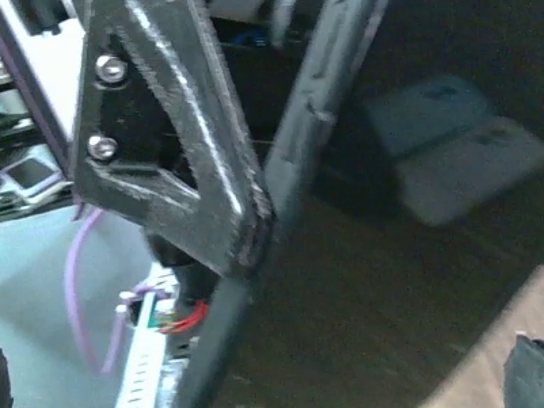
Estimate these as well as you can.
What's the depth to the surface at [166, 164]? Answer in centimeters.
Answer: About 13.9 cm from the camera.
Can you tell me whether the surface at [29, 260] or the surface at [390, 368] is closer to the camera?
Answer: The surface at [390, 368] is nearer.
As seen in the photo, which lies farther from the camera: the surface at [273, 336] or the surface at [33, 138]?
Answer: The surface at [33, 138] is farther.
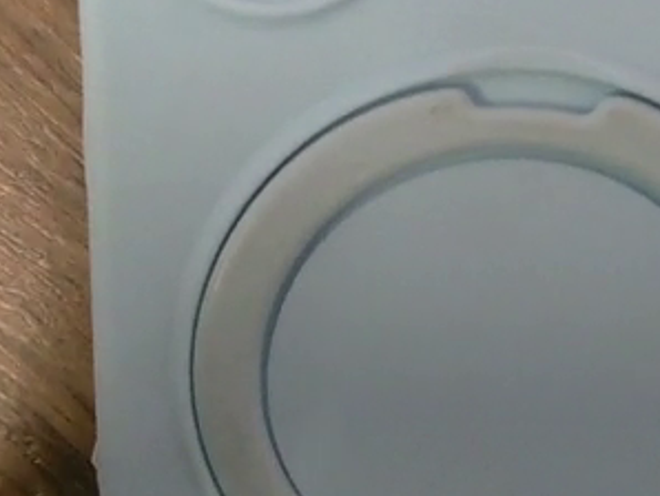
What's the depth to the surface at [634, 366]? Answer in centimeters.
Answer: About 7.6 cm from the camera.
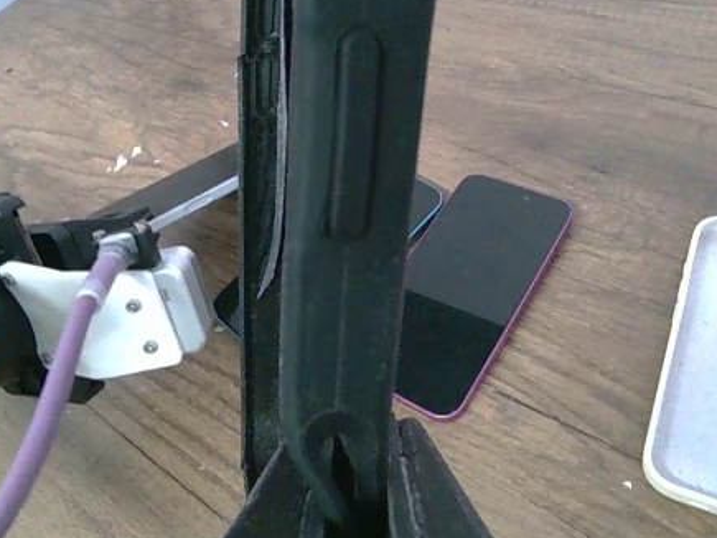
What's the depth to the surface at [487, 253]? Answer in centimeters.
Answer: About 36.3 cm from the camera.
